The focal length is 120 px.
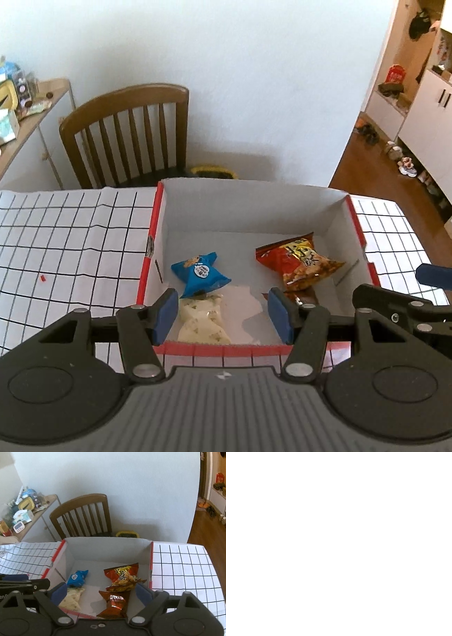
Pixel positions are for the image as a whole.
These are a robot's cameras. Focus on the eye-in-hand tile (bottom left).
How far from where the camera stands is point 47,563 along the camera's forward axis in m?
0.472

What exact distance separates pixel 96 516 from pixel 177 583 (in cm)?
83.9

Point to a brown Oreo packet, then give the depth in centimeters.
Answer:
(114,604), 27.4 centimeters

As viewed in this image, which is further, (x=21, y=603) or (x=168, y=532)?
(x=168, y=532)

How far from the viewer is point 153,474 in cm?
84.4

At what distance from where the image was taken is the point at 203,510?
6.443 feet

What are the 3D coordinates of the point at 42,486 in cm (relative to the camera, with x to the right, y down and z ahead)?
(-65.2, -56.9, 97.3)

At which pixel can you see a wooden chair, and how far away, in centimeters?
(84,515), 97.2 centimeters

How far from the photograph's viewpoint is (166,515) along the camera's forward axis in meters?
1.086

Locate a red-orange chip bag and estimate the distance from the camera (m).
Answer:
[124, 576], 0.308 m

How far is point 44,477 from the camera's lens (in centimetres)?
91.0

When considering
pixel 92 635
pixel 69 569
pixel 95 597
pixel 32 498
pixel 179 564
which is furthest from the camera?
pixel 32 498

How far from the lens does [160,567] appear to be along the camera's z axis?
1.270 ft

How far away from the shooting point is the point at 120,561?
1.351 ft

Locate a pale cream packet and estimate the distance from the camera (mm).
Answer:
(71, 599), 309 mm

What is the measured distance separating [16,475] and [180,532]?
5.835ft

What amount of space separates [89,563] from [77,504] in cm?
60.6

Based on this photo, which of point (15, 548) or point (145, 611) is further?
point (15, 548)

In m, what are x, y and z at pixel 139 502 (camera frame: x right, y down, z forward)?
(0.239, -0.363, 1.038)

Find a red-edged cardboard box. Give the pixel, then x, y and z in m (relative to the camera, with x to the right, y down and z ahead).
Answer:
[104, 548], at (-0.025, 0.013, 0.385)

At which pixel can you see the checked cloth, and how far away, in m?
(183, 567), 0.369 m

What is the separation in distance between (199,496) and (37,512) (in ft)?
10.183

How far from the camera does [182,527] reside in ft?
3.769
